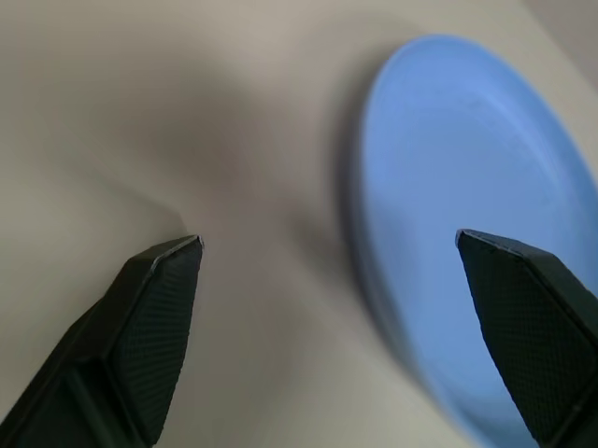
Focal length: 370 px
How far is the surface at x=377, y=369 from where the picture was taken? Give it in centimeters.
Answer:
It's about 13.1cm away.
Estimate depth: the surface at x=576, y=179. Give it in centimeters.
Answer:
The surface at x=576, y=179 sits about 23.3cm away.
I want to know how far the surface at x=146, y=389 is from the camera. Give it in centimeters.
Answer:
Around 6.7cm.
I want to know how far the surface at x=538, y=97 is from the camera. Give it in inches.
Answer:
It's about 8.8in away.
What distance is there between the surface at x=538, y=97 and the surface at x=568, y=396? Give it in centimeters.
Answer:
Around 21.9cm, point to point.
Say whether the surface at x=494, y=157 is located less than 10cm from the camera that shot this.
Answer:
no
